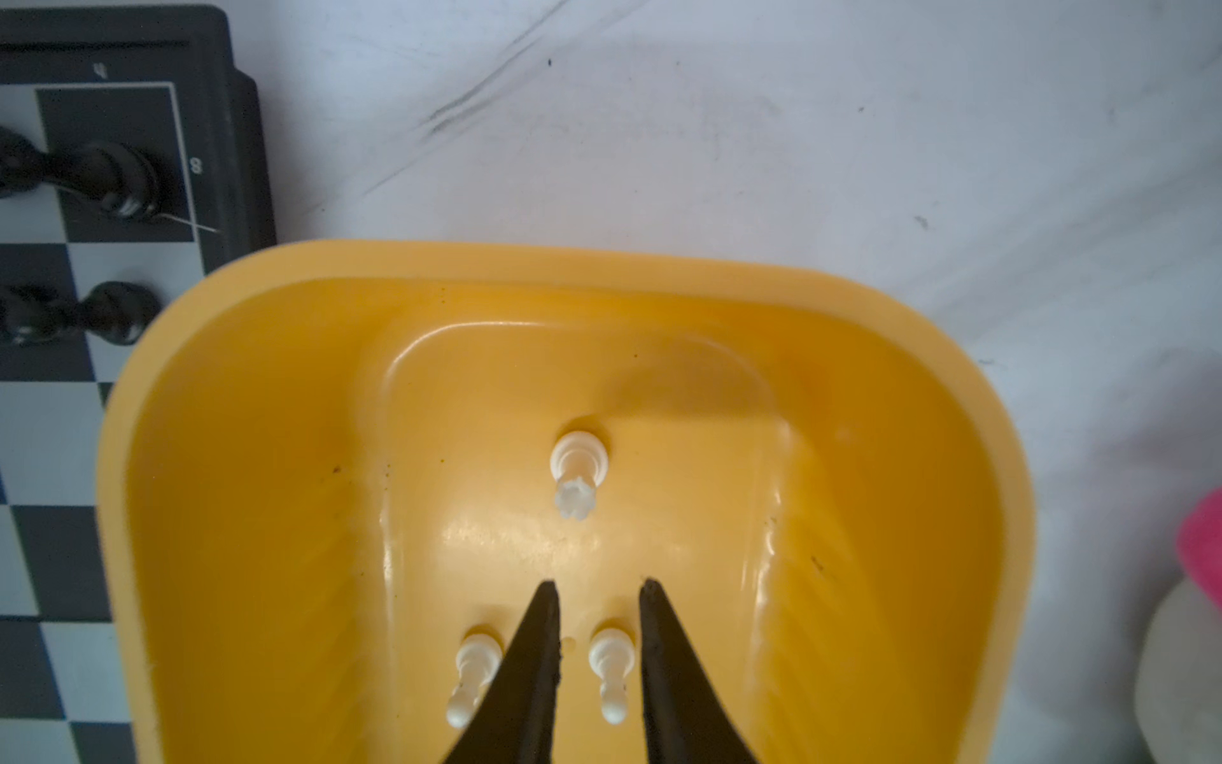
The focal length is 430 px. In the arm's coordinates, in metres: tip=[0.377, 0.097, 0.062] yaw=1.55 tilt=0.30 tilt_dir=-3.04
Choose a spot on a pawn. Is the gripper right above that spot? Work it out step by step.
Pawn: pixel (611, 667)
Going straight down, the gripper lands at: (596, 502)
Gap right in the picture ≈ 0.005 m
Gap up in the picture ≈ -0.050 m
Picture right, in the arm's axes = (cos(yaw), sin(yaw)) = (cos(1.55), sin(1.55)) = (0.021, 1.000)
Picture up, in the arm's axes = (-sin(yaw), cos(yaw)) = (-1.000, 0.021)
Move = gap right × picture right + gap up × picture up = 0.005 × (0.021, 1.000) + (-0.050) × (-1.000, 0.021) = (0.050, 0.004) m
New position = tip + move = (0.377, 0.097) + (0.050, 0.004) = (0.427, 0.101) m
Length of the move = √(0.050² + 0.004²) = 0.050 m
Lined up (within 0.02 m)? 0.050 ≥ 0.02, so no
